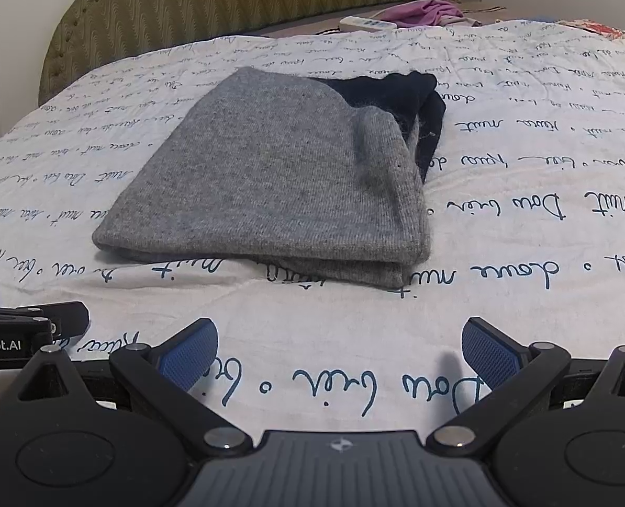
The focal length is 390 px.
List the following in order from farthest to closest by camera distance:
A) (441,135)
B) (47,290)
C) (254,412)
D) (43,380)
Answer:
(441,135)
(47,290)
(254,412)
(43,380)

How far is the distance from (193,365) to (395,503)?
3.30 inches

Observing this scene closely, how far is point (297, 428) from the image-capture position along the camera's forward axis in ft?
0.497

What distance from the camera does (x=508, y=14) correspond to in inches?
48.40

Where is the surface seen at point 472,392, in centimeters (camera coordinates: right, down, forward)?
(6.6, 6.0, 14.8)

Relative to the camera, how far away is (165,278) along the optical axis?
216mm

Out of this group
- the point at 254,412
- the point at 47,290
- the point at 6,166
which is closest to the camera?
the point at 254,412

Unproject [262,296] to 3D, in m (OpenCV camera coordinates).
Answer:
(-0.027, 0.023, 0.208)

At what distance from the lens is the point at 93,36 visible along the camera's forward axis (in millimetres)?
874

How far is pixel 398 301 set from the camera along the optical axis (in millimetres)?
194

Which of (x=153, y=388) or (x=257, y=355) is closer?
(x=153, y=388)

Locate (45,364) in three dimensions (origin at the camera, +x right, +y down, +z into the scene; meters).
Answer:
(-0.061, 0.026, 0.072)

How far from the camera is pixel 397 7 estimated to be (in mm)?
1011

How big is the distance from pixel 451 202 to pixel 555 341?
12.3 centimetres

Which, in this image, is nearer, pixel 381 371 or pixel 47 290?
pixel 381 371

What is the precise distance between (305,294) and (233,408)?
7.2cm

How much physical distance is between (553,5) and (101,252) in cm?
224.1

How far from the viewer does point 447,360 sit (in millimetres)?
162

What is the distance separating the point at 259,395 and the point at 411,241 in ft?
0.340

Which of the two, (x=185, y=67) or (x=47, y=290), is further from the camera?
(x=185, y=67)

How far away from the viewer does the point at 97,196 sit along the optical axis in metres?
0.324

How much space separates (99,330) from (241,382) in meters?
0.095

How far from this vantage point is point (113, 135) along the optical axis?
1.456 ft
